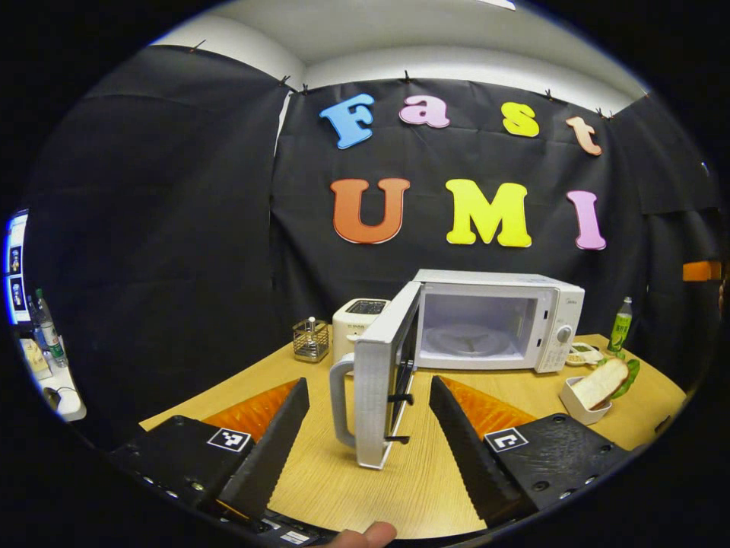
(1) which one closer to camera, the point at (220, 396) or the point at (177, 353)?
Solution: The point at (220, 396)
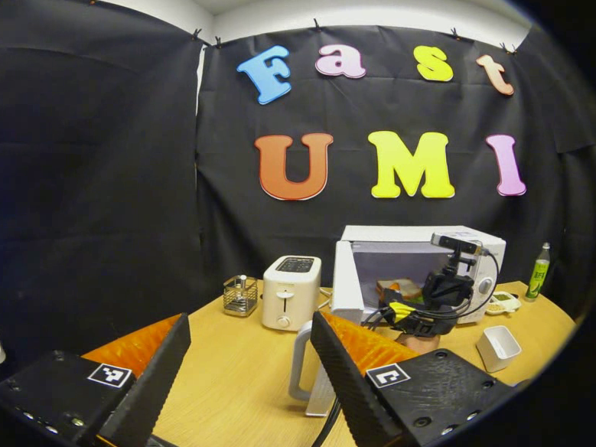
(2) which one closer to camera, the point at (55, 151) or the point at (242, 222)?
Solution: The point at (55, 151)
